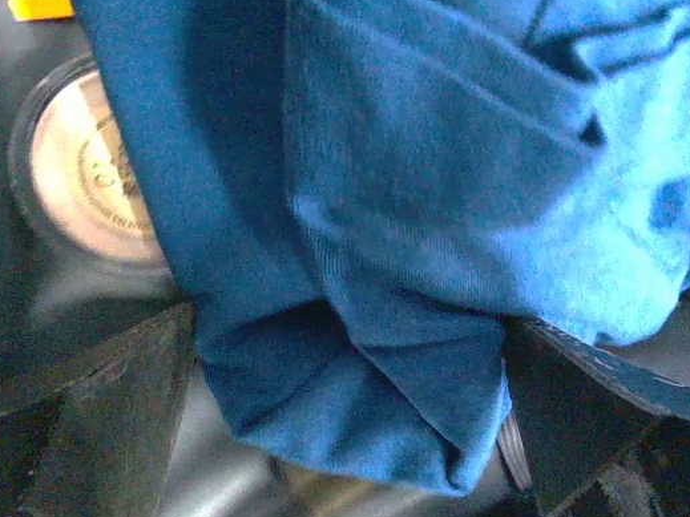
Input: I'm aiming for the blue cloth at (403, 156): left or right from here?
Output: right
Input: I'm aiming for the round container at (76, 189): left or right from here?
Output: left
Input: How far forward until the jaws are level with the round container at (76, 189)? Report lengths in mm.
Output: 15
